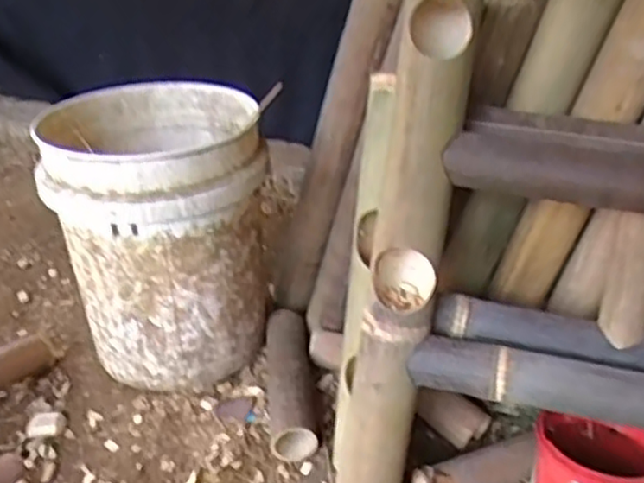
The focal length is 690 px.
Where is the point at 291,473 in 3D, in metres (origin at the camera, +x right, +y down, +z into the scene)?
(-0.039, 0.299, 0.890)

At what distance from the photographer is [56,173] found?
87.7cm

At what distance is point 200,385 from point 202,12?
1.225 meters

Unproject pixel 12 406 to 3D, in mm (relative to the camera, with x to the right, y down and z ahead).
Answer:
(-438, 234, 999)

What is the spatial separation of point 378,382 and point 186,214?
312mm

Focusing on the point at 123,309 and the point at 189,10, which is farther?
the point at 189,10

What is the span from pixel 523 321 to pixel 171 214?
0.434m

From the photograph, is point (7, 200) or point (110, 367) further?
point (7, 200)

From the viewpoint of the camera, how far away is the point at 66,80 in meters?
1.950

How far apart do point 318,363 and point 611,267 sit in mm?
449

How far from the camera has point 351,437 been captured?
79.4 cm

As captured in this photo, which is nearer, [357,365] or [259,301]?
[357,365]

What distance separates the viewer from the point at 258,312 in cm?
104.1

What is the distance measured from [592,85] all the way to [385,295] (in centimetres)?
33.2

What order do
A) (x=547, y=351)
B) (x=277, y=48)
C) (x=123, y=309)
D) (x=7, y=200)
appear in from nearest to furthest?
(x=547, y=351)
(x=123, y=309)
(x=7, y=200)
(x=277, y=48)

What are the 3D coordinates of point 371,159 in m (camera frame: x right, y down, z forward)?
(0.056, -0.093, 0.789)

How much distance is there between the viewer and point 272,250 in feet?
4.401

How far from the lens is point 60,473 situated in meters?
0.890

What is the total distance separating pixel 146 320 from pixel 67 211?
17.6 centimetres

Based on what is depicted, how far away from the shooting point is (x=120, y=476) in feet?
2.907

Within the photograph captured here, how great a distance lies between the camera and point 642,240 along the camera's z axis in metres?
0.754

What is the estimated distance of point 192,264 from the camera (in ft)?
3.006

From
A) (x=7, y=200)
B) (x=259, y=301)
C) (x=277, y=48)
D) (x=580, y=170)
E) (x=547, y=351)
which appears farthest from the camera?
(x=277, y=48)
